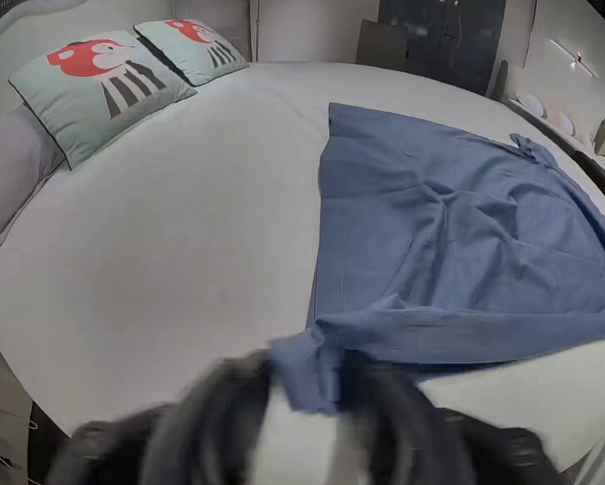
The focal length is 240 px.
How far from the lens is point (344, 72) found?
30.38 inches

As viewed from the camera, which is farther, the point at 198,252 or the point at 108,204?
the point at 108,204

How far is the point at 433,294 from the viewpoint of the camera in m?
0.152

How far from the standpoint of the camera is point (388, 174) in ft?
0.788

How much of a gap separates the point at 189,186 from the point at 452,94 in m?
1.031

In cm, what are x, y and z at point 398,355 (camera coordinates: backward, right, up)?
(-11.3, 5.2, -6.1)

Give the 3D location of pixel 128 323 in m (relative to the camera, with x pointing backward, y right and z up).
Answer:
(-0.135, -0.126, -0.056)

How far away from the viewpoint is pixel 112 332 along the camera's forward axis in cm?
12.9

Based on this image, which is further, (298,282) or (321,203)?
(321,203)

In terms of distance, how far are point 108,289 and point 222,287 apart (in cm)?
10.6

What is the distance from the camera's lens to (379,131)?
1.046ft

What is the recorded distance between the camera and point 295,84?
1.834ft

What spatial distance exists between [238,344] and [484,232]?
229 millimetres

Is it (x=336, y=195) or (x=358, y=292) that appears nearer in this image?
(x=358, y=292)

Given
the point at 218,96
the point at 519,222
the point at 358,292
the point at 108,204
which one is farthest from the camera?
the point at 218,96

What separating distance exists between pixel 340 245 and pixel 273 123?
0.860ft

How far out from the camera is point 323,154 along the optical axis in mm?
270

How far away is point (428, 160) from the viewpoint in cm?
26.9

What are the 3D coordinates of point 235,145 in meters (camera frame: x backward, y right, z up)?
(-0.297, -0.091, 0.131)

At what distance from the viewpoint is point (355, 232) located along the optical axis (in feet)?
0.625

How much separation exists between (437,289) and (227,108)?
0.479m

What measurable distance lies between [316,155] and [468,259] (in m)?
0.201

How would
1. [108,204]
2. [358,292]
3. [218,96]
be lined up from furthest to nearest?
[218,96] → [108,204] → [358,292]
